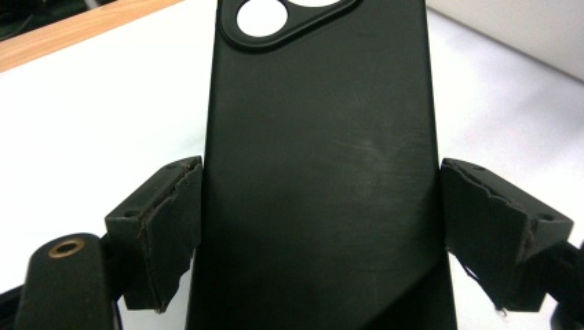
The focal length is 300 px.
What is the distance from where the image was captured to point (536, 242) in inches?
2.50

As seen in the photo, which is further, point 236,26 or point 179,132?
point 179,132

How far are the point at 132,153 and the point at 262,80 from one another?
148mm

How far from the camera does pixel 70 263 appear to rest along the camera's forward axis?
57 mm

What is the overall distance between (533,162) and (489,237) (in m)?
0.173

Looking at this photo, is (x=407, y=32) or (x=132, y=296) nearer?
(x=132, y=296)

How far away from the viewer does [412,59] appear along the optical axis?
10.9 centimetres

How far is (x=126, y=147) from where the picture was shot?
8.57 inches

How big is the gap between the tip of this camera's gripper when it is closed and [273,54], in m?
0.052

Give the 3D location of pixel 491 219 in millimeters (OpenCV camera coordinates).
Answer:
(50, 14, 74)

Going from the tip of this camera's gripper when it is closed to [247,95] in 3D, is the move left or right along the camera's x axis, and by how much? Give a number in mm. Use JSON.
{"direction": "left", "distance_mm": 27}

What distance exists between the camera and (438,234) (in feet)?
0.302

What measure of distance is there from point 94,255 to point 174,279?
0.024 metres

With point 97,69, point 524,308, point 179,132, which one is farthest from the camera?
point 97,69

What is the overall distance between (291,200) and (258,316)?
0.036 meters

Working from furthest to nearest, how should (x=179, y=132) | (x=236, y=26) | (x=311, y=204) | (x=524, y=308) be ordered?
(x=179, y=132)
(x=236, y=26)
(x=311, y=204)
(x=524, y=308)

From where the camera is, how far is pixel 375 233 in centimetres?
9.2

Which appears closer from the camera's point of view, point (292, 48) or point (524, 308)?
point (524, 308)

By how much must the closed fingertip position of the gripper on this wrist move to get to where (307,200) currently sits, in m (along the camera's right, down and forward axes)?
(-0.005, 0.005, -0.017)

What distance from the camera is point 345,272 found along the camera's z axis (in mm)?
90

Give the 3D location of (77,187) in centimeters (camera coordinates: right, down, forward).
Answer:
(-14.4, 1.6, 20.0)

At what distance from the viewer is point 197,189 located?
93 millimetres

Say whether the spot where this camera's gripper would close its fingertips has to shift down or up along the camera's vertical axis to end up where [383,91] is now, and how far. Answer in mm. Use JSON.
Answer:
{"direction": "up", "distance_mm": 33}

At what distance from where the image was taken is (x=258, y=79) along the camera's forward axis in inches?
4.36

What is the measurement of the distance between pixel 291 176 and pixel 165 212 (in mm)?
40

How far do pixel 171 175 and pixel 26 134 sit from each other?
0.729ft

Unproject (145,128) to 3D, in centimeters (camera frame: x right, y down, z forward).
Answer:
(-11.1, -2.8, 22.7)
